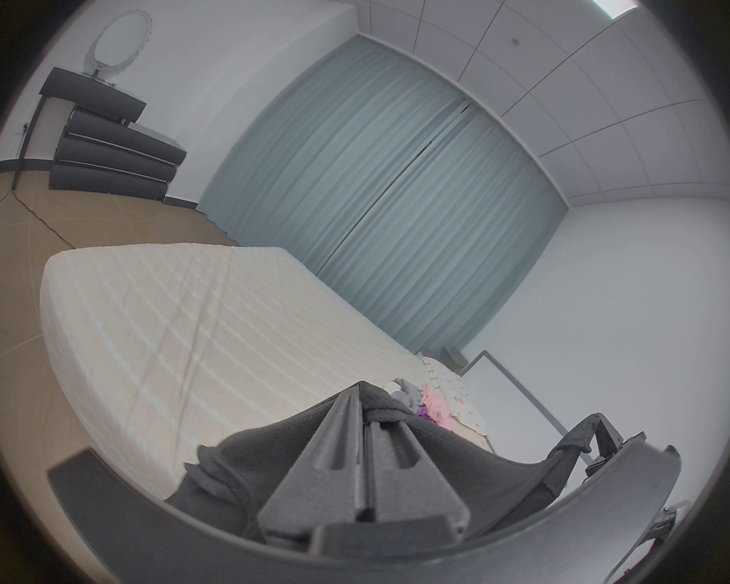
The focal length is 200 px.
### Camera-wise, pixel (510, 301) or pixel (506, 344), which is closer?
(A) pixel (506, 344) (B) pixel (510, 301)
(A)

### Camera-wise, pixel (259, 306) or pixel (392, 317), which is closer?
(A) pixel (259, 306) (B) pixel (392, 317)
(A)

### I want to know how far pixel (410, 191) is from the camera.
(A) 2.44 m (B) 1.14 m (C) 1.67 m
(C)

